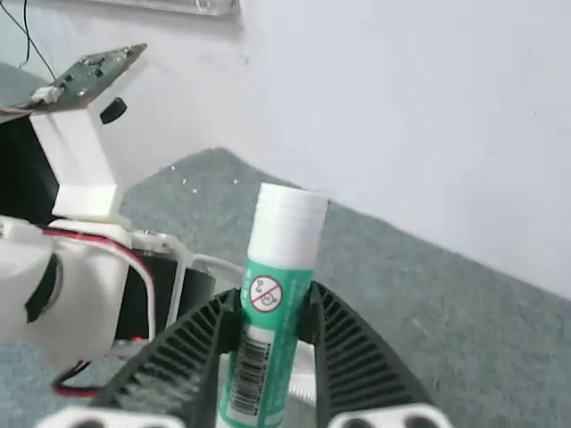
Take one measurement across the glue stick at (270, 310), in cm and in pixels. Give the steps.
Actual size ≈ 1.8 cm
Edge pixels: (241, 305), (298, 316)
Apparent size = √((298 − 241)² + (316 − 305)²) = 58 px
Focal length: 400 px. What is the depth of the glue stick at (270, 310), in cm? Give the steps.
Depth = focal length × actual size / apparent size = 400 × 1.8 / 58 = 12.4 cm
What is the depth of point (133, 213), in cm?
65.2
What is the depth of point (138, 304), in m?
0.167
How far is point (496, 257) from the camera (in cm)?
50.0
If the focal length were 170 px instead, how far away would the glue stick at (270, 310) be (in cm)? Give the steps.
Depth = focal length × actual size / apparent size = 170 × 1.8 / 58 = 5.3 cm
